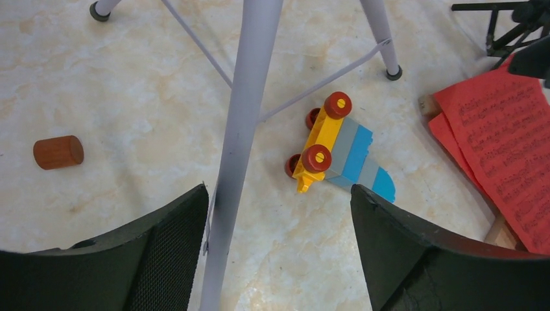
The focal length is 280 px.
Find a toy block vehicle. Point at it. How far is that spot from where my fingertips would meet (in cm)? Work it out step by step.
Where the fingertips would meet: at (279, 192), depth ~ 14.9 cm
Toy block vehicle: at (333, 160), depth ~ 28.5 cm
Ahead = object depth - fingertip depth = 28.5 - 14.9 = 13.6 cm
Right of the fingertips ~ 5.4 cm
Down from the fingertips ~ -1.4 cm
Straight-line distance = sqrt(ahead**2 + right**2 + down**2) = sqrt(13.6**2 + 5.4**2 + (-1.4)**2) = 14.7 cm
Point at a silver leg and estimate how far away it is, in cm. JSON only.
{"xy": [260, 13], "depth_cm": 9.7}
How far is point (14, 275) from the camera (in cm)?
4.4
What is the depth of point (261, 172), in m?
0.314
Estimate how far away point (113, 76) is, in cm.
31.5
